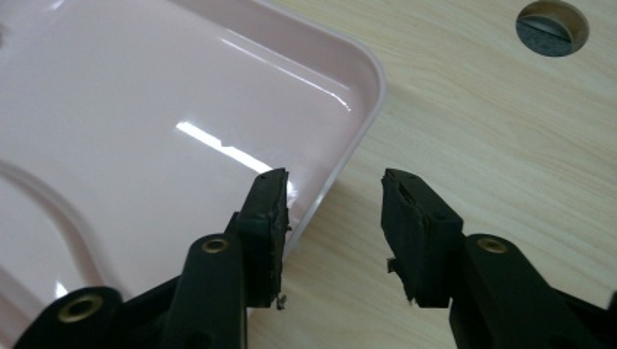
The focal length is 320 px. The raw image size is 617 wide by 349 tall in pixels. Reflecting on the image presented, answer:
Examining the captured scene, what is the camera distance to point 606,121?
0.705 feet

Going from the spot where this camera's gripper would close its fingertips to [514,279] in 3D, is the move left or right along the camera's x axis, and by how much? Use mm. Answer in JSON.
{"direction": "right", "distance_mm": 28}

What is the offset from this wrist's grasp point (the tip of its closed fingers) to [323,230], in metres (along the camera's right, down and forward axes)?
(0.002, 0.032, 0.104)

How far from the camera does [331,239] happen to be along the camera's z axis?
0.214 m

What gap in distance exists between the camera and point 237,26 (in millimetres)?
158

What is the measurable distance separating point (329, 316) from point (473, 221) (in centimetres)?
11.3

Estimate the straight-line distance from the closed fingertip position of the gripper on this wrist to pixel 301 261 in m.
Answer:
0.113

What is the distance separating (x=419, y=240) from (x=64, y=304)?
0.071m

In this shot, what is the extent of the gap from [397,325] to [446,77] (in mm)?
176

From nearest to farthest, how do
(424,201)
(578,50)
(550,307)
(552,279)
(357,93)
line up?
(550,307) → (424,201) → (357,93) → (552,279) → (578,50)

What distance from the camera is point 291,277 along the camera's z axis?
8.29 inches

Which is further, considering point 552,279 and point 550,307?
point 552,279

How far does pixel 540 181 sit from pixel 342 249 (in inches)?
5.51

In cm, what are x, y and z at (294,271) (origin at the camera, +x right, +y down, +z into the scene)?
(-0.9, 6.5, 21.1)

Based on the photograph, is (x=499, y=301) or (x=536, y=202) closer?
(x=499, y=301)

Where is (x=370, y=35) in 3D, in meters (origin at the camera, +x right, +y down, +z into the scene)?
(0.049, -0.109, 0.248)

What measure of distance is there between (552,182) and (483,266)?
197mm

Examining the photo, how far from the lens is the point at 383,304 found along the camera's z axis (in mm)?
201

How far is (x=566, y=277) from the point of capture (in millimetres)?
195

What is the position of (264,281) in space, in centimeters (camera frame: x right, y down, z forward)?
(-1.1, 2.6, 7.6)

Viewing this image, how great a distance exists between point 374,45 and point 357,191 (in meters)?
0.116

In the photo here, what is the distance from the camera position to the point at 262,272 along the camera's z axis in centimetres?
7.6

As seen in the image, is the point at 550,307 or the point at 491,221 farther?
the point at 491,221

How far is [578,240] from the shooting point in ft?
0.653

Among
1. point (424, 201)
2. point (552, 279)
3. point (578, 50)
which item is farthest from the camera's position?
point (578, 50)

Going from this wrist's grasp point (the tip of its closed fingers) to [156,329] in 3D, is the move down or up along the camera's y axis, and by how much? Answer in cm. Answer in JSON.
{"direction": "down", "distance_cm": 2.3}

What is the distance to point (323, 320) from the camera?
0.202m
